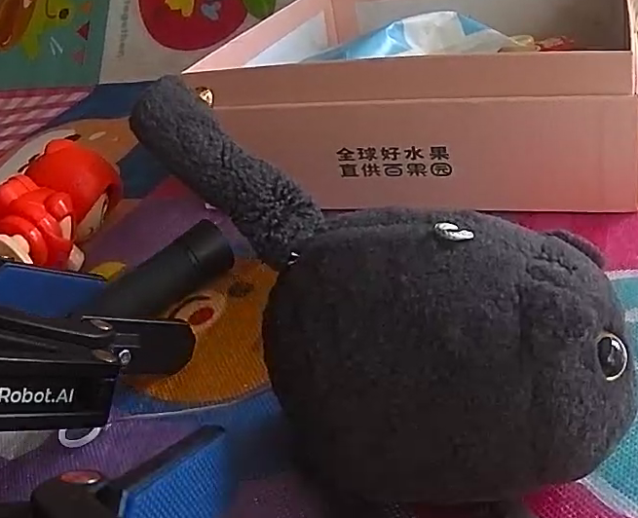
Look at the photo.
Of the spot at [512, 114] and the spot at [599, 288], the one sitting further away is the spot at [512, 114].
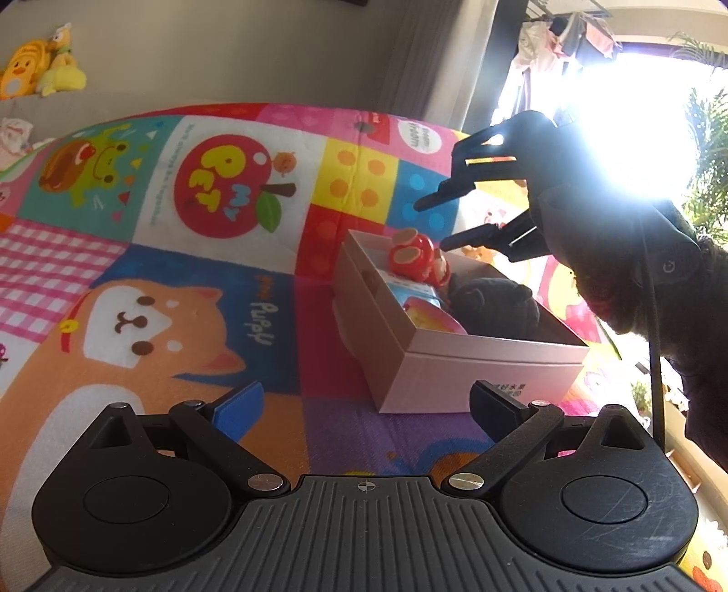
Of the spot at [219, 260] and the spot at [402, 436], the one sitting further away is the spot at [219, 260].
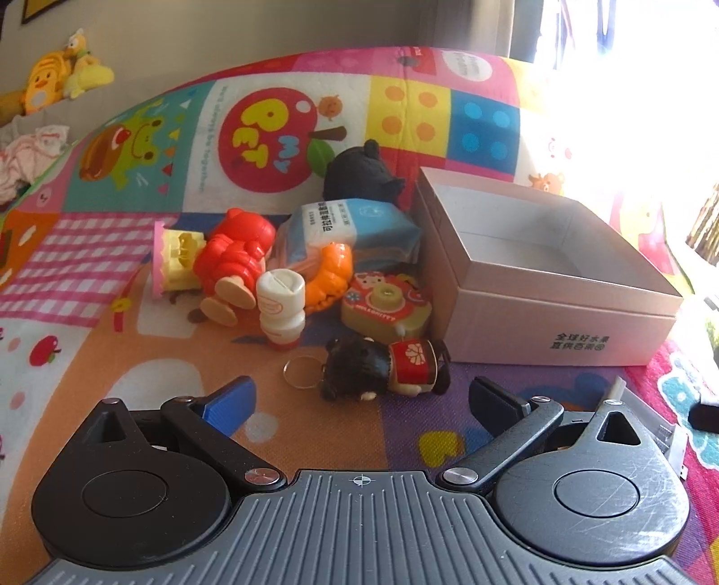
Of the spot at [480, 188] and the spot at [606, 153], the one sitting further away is the spot at [606, 153].
